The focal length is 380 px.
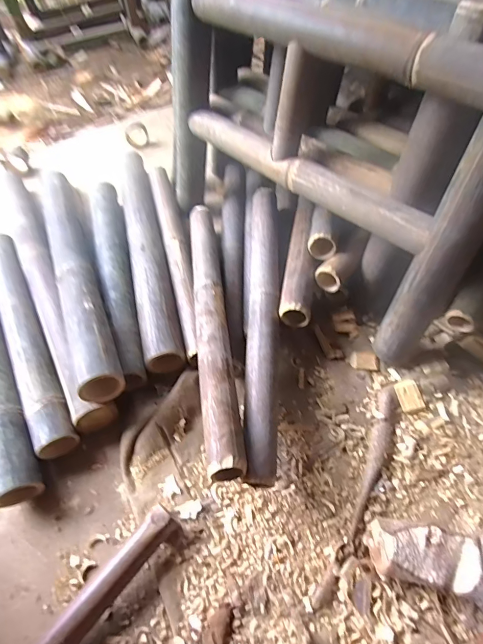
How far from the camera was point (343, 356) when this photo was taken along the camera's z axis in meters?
0.76

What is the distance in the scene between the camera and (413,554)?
52.2cm

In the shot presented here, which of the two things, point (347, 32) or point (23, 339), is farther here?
point (23, 339)

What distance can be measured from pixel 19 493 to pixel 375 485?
573mm

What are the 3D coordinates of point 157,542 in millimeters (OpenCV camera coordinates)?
(-126, 329, 566)

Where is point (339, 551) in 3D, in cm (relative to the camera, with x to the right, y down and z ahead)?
(14.6, 34.1, 56.3)

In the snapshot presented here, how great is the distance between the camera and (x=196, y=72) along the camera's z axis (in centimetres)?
79.6

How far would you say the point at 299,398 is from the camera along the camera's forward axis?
2.339 ft

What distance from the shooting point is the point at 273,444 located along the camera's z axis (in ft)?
1.91

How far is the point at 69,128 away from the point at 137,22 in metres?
0.90

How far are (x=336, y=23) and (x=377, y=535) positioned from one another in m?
0.73

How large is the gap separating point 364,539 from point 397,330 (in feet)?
1.13

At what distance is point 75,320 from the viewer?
702 mm

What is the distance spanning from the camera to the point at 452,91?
0.47 m

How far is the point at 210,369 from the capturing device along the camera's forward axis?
626 mm

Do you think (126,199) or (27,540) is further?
(126,199)

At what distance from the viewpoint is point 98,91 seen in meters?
1.86

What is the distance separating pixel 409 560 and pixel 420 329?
1.184 feet

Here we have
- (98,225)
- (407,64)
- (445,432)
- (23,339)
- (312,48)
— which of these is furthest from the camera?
(98,225)

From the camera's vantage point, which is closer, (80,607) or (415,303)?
(80,607)

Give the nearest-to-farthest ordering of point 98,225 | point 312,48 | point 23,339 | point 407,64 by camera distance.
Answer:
point 407,64 < point 312,48 < point 23,339 < point 98,225

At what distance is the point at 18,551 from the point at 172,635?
275mm

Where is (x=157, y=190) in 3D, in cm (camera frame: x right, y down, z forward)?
(-22.7, -35.5, 102.6)
